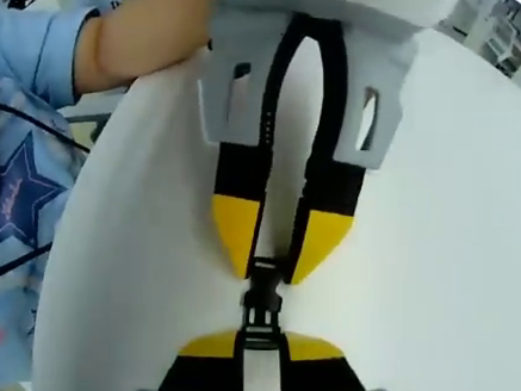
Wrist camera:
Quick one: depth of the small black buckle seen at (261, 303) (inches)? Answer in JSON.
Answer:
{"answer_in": 4.8}
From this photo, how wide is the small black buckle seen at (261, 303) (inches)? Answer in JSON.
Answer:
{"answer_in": 0.8}
